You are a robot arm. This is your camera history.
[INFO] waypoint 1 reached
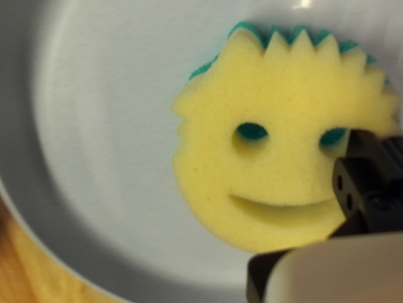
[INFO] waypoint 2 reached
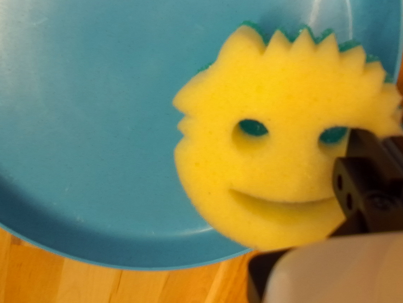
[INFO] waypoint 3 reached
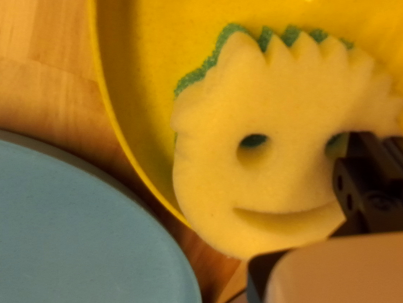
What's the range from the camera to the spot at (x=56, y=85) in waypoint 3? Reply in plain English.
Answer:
16.7 cm or so.
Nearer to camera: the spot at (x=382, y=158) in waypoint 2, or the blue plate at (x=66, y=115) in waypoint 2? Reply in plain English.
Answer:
The spot at (x=382, y=158) in waypoint 2 sits closer.
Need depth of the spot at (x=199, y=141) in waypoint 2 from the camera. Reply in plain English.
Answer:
It's roughly 15.5 cm from the lens.
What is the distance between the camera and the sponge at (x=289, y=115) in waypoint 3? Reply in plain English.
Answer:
I'd say 14.1 cm.
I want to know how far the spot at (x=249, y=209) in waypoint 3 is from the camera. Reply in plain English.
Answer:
Estimated at 15.9 cm.
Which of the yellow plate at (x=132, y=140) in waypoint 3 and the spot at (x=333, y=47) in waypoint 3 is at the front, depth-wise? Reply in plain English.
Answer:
Looks like the spot at (x=333, y=47) in waypoint 3.
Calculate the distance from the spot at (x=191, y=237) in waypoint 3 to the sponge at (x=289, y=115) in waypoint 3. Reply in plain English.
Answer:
It comes to 10.9 cm.
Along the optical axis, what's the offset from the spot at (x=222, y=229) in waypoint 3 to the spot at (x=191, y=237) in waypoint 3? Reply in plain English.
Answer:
Roughly 6.0 cm farther from the camera.
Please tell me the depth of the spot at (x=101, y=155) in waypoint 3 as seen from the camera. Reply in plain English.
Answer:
Somewhere near 18.7 cm.
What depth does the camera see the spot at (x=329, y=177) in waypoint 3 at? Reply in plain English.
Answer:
The spot at (x=329, y=177) in waypoint 3 sits about 15.5 cm away.
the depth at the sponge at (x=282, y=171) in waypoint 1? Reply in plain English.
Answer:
I'd estimate 15.3 cm.
